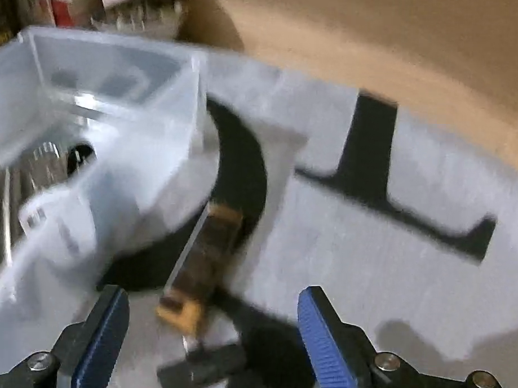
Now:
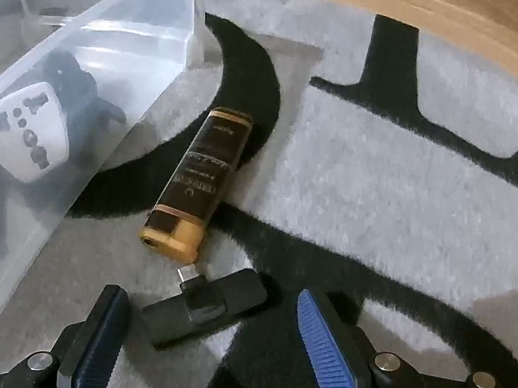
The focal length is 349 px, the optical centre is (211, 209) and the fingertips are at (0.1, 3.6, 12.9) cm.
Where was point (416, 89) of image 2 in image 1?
[387, 174]
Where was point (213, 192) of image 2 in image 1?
[210, 277]
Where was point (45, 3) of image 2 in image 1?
[60, 76]
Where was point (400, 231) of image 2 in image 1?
[358, 307]
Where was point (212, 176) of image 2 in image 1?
[209, 267]
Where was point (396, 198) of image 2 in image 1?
[359, 278]
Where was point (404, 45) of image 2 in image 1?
[382, 126]
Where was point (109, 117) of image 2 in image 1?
[123, 205]
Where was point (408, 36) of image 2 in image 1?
[386, 116]
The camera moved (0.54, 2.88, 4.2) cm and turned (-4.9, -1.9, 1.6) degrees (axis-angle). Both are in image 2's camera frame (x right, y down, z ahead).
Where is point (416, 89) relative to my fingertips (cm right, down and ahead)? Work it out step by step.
Match in image 1: (387, 174)
Lens distortion: too large to triangulate
Estimated depth: about 20.0 cm
Right of the camera: about 14.2 cm
Down from the camera: about -8.3 cm
From the fingertips = (right, down, depth) - fingertips = (14.2, -8.3, 20.0) - (0.1, 3.6, 12.9) = (14.1, -11.9, 7.1) cm
If I closed now, would that point be between the fingertips? no
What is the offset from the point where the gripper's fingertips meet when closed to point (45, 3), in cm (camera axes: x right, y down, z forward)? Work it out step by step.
Match in image 1: (60, 76)
Lens distortion: too large to triangulate
Estimated depth: about 21.1 cm
Right of the camera: about -12.7 cm
Down from the camera: about -15.9 cm
From the fingertips = (right, down, depth) - fingertips = (-12.7, -15.9, 21.1) - (0.1, 3.6, 12.9) = (-12.8, -19.5, 8.2) cm
If I closed now, would that point be between the fingertips? no
